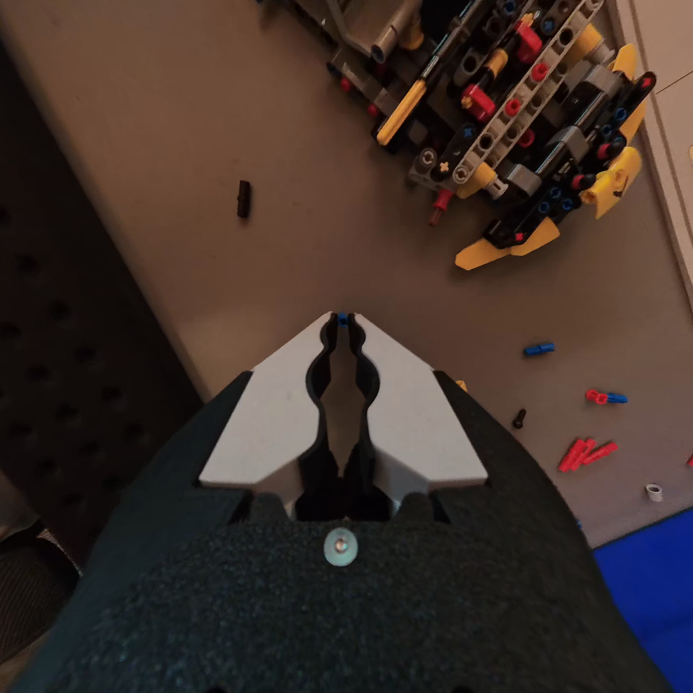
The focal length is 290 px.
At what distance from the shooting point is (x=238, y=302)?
0.156 m

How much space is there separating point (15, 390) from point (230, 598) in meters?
0.168

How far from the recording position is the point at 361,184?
14.8 cm

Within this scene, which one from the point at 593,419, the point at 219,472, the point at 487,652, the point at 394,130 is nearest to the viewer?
the point at 487,652

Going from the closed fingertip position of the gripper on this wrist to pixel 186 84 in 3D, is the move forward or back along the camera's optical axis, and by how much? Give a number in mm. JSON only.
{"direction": "back", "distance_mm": 19}

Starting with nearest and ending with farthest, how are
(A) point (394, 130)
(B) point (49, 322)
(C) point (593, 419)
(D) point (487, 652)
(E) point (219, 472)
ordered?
(D) point (487, 652) < (E) point (219, 472) < (A) point (394, 130) < (B) point (49, 322) < (C) point (593, 419)

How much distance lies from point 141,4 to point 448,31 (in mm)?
133

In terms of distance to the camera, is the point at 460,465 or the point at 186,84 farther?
the point at 186,84

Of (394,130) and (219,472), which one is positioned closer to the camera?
(219,472)

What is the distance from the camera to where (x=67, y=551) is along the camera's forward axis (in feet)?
0.519

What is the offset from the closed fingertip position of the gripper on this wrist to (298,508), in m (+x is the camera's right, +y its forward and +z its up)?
(-0.029, 0.030, -0.117)

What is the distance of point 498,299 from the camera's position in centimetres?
16.6

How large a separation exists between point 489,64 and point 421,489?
0.531ft

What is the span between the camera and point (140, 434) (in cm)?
14.7

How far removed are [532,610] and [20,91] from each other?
9.37 inches

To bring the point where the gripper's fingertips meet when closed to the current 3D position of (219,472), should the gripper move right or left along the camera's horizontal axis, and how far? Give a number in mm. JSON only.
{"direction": "left", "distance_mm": 28}

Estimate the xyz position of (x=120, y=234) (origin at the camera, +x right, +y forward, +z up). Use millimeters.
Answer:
(-113, 145, 56)

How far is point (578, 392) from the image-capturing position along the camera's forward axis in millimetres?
182

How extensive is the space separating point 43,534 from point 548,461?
0.378 meters

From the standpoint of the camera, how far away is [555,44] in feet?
0.389

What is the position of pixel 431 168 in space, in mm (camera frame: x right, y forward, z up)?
(37, 127, 78)

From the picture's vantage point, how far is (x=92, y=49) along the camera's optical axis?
0.128m

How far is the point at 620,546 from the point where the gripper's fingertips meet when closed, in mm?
253

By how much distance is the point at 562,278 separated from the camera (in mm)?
166

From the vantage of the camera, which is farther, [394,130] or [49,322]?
[49,322]

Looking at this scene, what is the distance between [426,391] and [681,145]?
0.665 feet

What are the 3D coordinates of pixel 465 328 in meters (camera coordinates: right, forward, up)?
(0.069, 0.168, 0.011)
